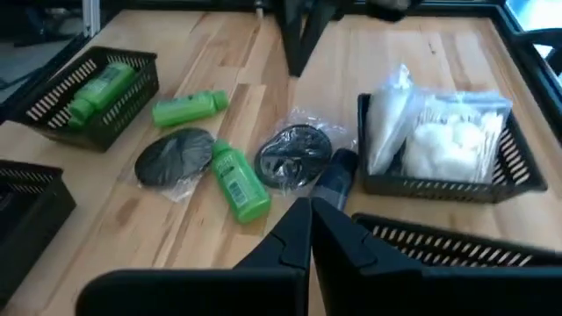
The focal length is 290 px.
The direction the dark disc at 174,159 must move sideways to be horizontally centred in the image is right.
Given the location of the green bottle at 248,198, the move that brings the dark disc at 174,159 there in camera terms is 9.5 centimeters right, 3.8 centimeters down and 5.6 centimeters back.
